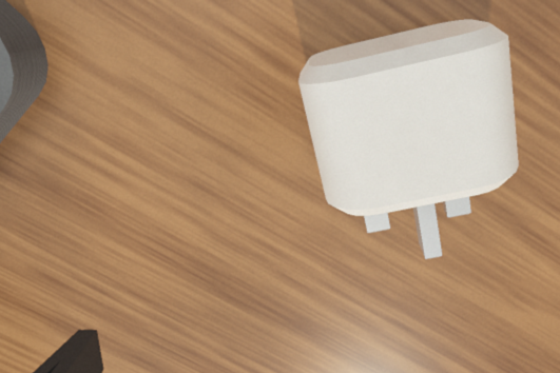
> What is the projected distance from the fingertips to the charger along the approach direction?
About 3.1 cm.
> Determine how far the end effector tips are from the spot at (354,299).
About 7.4 cm.
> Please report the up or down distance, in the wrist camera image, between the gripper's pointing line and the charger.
Up: 3.2 cm.
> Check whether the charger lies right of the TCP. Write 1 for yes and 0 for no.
1
